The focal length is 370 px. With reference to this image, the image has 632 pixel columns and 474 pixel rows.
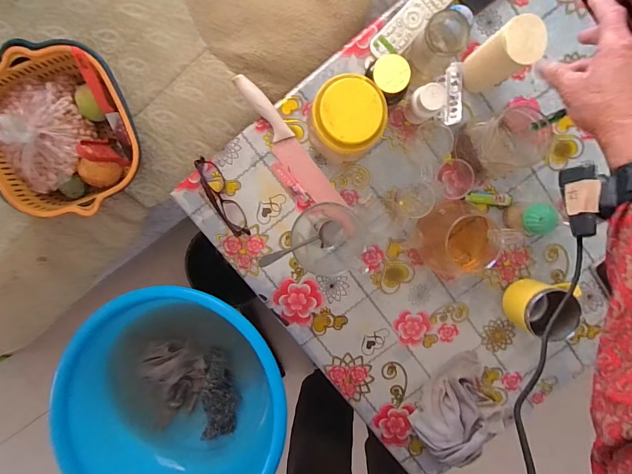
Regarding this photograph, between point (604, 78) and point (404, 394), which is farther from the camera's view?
point (404, 394)

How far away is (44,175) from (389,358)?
0.643m

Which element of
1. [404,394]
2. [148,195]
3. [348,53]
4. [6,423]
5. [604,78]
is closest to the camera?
[604,78]

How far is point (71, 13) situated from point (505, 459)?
158.2 centimetres

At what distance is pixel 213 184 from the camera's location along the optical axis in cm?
60.2

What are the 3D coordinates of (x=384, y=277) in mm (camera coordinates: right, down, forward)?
(117, 68, 624)

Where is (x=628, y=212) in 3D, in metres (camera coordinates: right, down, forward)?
(0.274, -0.021, 0.321)

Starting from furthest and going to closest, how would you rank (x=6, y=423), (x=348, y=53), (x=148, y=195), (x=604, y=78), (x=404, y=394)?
(x=6, y=423)
(x=148, y=195)
(x=404, y=394)
(x=348, y=53)
(x=604, y=78)

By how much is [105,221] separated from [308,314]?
438 mm

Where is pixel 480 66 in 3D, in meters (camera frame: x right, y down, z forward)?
(0.249, -0.257, 0.563)

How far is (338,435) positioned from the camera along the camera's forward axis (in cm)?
80.9

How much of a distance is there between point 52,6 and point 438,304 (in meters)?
0.824

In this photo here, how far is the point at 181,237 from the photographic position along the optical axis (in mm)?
1231

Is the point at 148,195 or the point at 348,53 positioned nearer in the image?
the point at 348,53

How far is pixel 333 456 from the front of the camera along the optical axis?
75.9cm

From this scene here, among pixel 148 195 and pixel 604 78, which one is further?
pixel 148 195

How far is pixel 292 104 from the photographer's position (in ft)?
1.947

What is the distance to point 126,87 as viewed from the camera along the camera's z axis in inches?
25.84

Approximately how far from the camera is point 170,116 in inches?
26.13

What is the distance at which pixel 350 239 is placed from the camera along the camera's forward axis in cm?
61.1

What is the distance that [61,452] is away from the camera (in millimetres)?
578

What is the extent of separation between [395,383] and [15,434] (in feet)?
4.820

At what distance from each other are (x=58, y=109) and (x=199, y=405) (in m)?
0.558
